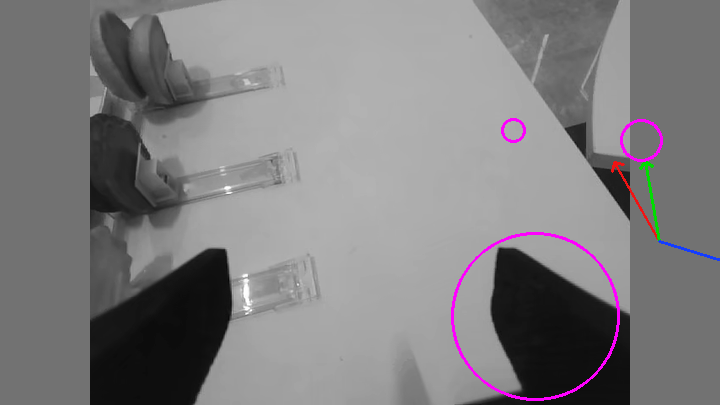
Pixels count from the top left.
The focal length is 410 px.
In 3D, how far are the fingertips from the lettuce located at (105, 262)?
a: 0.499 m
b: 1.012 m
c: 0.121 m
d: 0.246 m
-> d
